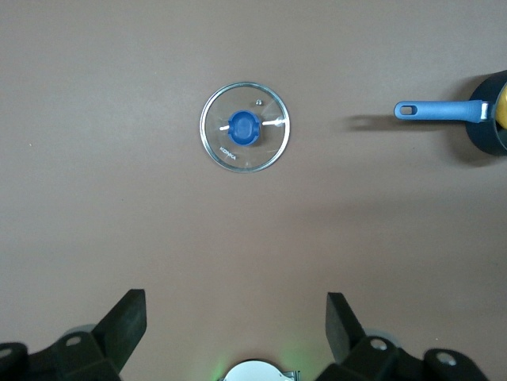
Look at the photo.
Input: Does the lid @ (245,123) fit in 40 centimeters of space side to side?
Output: yes
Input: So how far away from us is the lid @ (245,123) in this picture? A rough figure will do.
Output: 21 inches
